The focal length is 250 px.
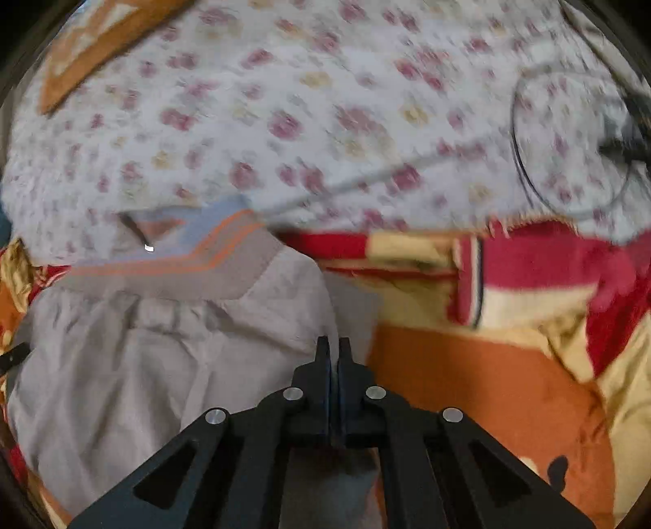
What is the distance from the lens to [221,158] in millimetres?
204

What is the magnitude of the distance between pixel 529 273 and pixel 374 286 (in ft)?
0.453

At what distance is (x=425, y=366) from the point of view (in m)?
0.156

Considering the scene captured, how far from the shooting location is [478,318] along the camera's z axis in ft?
0.537

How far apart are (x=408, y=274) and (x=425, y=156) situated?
110mm

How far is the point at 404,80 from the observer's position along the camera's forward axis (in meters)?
0.177

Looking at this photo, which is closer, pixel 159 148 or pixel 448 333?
pixel 448 333

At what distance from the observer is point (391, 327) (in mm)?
181

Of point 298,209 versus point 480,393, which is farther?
point 298,209

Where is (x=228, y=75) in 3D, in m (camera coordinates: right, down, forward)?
(-0.108, -0.218, 0.186)

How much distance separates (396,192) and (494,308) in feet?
0.438

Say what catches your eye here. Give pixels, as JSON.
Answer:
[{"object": "jacket", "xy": [142, 366]}]

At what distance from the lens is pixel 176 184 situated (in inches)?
8.35

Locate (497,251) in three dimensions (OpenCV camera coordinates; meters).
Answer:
(0.143, -0.024, 0.179)

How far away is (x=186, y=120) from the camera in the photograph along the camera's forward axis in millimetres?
194

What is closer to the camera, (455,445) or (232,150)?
(455,445)

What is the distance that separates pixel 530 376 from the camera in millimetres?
137

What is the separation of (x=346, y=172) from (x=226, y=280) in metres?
0.136
